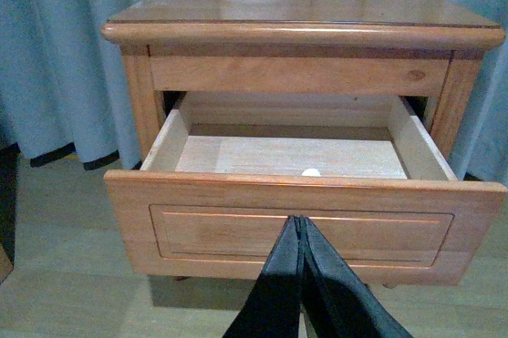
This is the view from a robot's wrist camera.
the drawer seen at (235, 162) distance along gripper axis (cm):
38.7
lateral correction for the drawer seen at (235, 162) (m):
0.048 to the left
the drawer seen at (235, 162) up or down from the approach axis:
down
